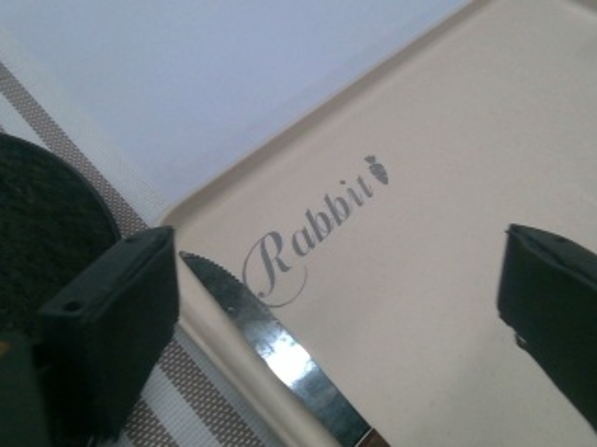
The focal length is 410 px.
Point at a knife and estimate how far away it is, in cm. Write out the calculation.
Pixel: (280, 351)
Endpoints: (268, 363), (296, 339)
Span in the image = √((296 − 268)² + (363 − 339)²) = 37 px
Actual span ≈ 1.5 cm
Distance from the camera = focal length × actual span ÷ span in the image = 410 × 1.5 ÷ 37 = 16.6 cm
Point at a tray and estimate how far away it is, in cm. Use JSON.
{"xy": [515, 125], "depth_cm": 24.3}
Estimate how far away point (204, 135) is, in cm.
22.9
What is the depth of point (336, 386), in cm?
16.0
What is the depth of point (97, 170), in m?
0.210
